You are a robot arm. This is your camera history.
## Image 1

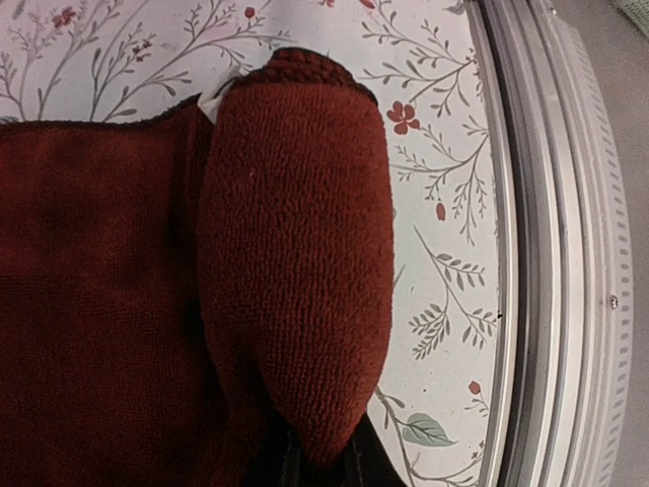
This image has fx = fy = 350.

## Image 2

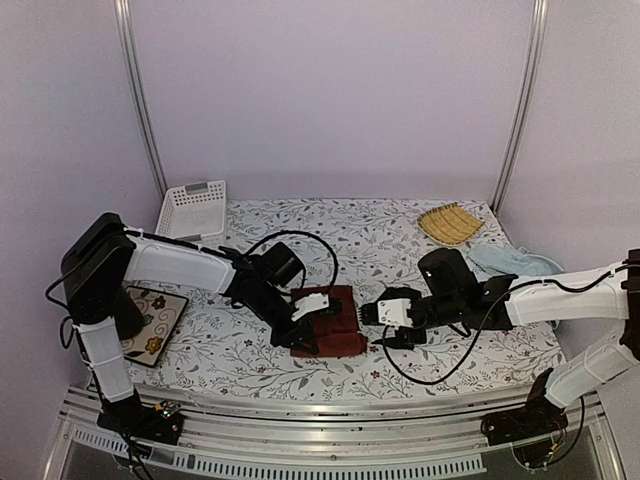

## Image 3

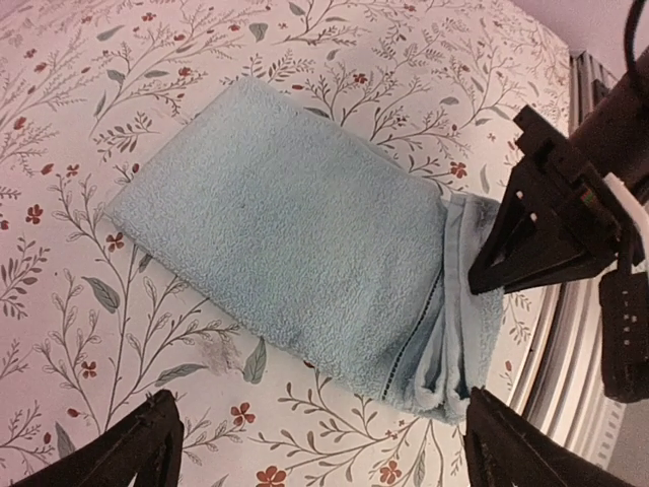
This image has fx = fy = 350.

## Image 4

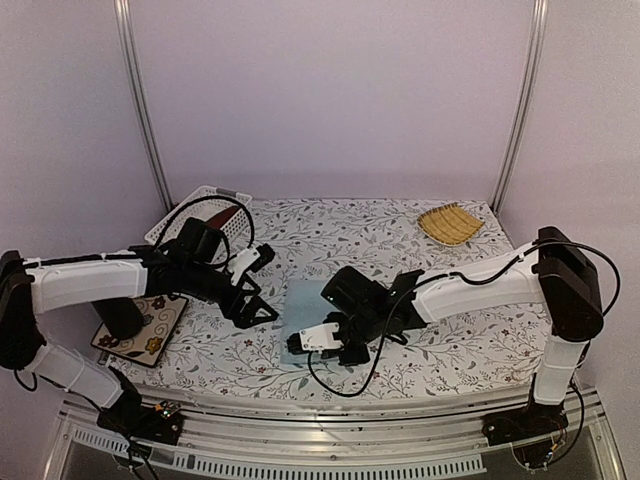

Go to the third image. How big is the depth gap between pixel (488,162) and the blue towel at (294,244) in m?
0.077

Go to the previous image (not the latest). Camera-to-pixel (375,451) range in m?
0.193

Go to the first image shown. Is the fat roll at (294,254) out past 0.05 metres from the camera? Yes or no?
Yes

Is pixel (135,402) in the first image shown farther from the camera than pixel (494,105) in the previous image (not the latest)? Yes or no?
No

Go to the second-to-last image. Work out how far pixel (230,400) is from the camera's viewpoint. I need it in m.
0.189

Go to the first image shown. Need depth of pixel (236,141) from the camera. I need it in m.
0.083

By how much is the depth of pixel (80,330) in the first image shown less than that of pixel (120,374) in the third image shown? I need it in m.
0.085

